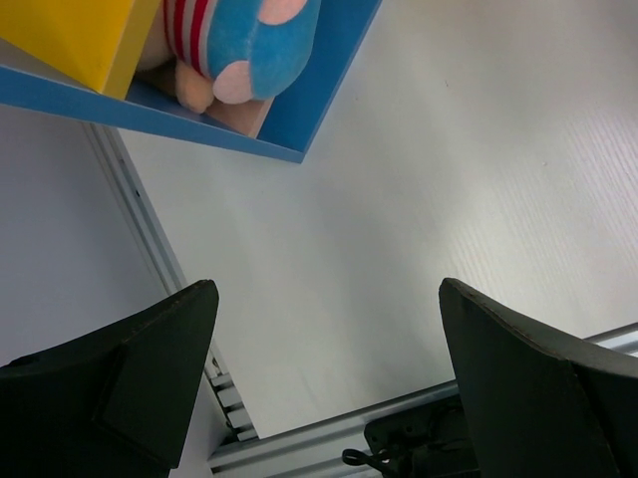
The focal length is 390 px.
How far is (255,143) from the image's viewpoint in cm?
28.9

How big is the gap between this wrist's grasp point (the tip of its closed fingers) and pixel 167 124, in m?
0.116

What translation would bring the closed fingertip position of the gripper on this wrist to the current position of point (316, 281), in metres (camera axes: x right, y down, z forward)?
(-0.009, 0.026, 0.274)

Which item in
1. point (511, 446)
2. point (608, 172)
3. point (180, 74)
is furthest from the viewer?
point (608, 172)

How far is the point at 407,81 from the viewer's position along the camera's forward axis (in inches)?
14.80

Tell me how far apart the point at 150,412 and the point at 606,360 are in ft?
0.330

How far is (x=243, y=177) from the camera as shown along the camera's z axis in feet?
1.414

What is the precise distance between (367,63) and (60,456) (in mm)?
391

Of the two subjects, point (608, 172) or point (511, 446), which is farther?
point (608, 172)

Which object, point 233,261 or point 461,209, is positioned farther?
point 233,261

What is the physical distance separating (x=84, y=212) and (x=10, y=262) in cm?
11.2

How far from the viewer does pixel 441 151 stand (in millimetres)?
376

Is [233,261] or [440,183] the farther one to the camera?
[233,261]

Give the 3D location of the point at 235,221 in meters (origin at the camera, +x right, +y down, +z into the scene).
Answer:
(-0.100, -0.020, 0.439)

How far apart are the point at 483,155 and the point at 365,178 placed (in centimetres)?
11.5

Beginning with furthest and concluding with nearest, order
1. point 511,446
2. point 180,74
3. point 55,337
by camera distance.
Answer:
point 55,337 → point 180,74 → point 511,446

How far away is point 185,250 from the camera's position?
1.509 ft

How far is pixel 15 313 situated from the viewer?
1.179 ft

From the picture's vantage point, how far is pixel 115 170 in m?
0.499

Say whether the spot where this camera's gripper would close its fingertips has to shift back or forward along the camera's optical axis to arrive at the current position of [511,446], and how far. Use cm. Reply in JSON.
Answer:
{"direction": "back", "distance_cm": 5.9}

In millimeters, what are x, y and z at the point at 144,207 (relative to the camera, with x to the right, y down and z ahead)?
(-228, -41, 491)

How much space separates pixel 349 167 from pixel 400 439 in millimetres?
294

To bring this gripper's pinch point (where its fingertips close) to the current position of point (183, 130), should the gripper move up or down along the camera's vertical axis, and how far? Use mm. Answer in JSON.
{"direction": "up", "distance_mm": 76}

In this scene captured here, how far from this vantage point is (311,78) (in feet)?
1.274

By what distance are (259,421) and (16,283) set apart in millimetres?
295

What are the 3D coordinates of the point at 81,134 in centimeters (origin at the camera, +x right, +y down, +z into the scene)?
(-32.1, -13.9, 51.0)

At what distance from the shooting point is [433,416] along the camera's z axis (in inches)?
15.66
